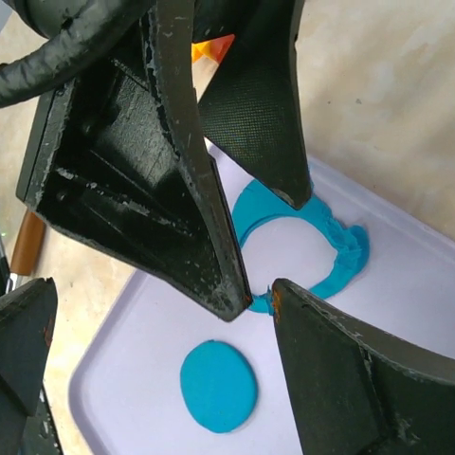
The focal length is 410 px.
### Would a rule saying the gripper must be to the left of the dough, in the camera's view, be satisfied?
yes

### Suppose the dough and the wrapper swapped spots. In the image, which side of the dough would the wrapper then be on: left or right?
right

